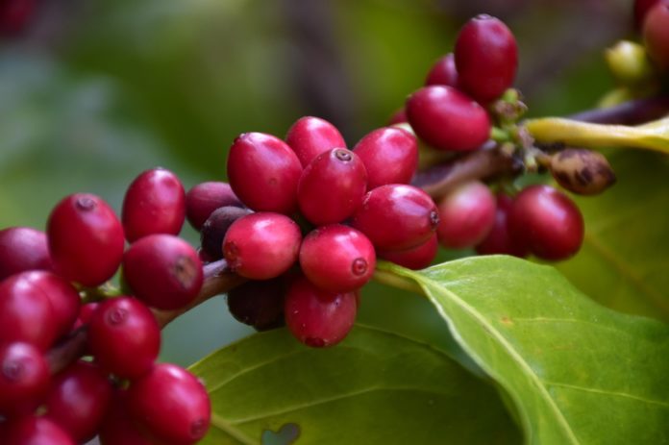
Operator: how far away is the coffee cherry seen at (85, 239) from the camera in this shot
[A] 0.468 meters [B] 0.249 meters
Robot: B
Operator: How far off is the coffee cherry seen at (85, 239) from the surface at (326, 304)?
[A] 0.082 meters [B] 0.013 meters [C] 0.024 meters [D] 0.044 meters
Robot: D
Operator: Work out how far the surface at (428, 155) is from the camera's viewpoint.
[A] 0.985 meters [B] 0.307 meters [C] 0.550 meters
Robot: B
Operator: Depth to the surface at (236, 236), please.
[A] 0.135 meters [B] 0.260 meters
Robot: B
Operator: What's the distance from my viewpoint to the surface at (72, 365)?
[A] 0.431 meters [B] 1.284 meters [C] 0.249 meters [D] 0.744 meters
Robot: C
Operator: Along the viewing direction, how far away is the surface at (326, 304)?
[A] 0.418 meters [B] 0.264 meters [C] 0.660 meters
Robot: B
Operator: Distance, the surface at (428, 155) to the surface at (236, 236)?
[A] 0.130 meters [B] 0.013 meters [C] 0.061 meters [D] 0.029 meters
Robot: C
